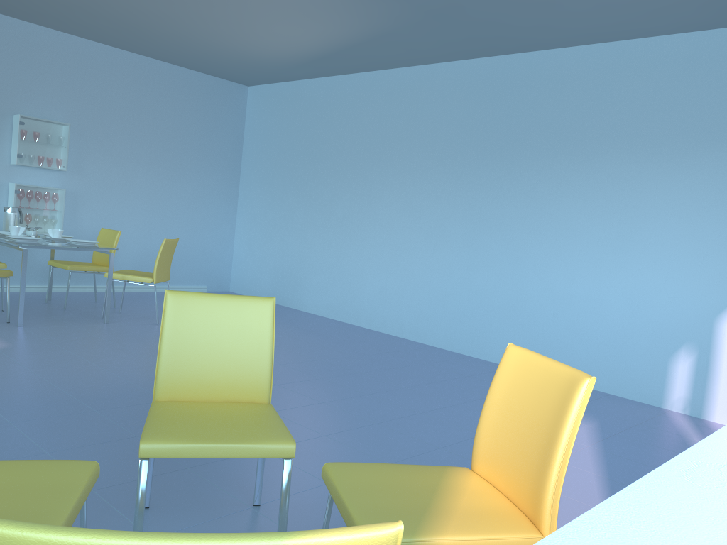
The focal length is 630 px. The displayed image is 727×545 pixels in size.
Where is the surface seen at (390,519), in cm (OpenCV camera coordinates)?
(5, 49, 126)

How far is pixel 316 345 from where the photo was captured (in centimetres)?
491

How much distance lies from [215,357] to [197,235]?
563cm

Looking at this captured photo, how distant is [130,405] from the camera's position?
9.79 feet

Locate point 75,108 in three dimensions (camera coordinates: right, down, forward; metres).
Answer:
(-2.82, -1.60, 6.17)

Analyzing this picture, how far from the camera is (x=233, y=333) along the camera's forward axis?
1.97 m

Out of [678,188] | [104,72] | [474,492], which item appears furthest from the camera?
[104,72]

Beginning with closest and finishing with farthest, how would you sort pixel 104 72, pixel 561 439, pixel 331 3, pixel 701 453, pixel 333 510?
pixel 701 453, pixel 561 439, pixel 333 510, pixel 331 3, pixel 104 72

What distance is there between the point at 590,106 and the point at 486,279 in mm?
1518

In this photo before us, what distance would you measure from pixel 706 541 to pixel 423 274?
5002 mm

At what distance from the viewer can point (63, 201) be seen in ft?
19.8

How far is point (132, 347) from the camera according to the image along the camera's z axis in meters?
4.19

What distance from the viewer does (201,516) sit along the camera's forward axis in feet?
6.47

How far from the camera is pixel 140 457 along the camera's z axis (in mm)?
1526

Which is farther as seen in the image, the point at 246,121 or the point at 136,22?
the point at 246,121

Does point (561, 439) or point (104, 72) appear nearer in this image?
point (561, 439)

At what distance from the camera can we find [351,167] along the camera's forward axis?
6244 mm

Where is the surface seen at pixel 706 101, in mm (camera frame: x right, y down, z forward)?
(2246, -1124, 4128)

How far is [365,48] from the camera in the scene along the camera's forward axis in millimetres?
5469

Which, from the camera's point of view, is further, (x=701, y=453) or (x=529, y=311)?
(x=529, y=311)

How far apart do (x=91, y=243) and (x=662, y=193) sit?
4.27 meters

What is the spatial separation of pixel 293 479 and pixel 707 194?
3.25m

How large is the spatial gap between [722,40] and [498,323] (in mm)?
2466
